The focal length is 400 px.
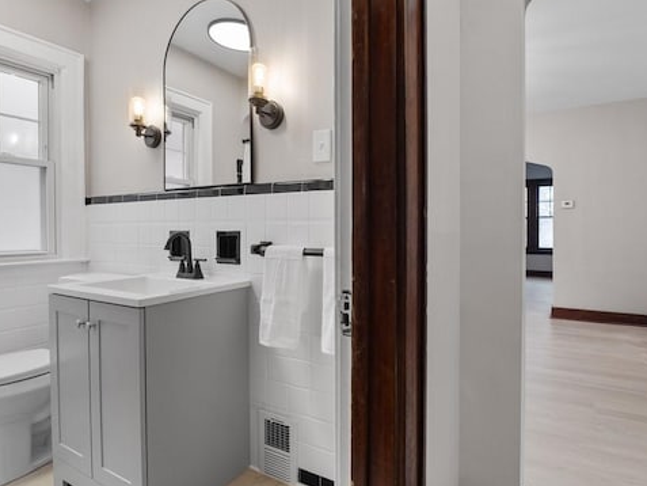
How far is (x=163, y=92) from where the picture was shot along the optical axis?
7.26 feet

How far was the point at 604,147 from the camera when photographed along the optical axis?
13.6 ft

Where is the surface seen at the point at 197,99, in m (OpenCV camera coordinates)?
(-0.62, -0.72, 2.07)

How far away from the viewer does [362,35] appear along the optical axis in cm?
81

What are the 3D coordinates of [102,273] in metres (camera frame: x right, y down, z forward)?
(-1.28, 0.18, 2.50)

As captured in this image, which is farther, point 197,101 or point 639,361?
point 639,361

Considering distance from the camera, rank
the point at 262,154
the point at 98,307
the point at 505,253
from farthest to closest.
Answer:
the point at 262,154 > the point at 98,307 > the point at 505,253

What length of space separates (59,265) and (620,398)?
3.51m

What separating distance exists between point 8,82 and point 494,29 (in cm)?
262

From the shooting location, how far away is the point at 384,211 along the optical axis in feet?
2.64

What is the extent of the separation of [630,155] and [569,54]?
1723 mm

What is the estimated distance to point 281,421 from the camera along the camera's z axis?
1767 mm

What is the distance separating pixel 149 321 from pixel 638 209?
476cm

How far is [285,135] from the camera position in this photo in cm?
177

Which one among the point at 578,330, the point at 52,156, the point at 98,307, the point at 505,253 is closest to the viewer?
the point at 505,253

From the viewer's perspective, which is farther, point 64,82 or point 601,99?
point 601,99

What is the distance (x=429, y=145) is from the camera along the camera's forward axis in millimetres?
920

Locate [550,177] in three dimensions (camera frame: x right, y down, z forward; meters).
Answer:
(4.84, -1.40, 8.05)

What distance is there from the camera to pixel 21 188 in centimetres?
249

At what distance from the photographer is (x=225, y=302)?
69.1 inches

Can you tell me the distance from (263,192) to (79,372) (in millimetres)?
997

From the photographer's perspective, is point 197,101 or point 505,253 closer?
point 505,253

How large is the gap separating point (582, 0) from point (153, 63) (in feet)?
8.46
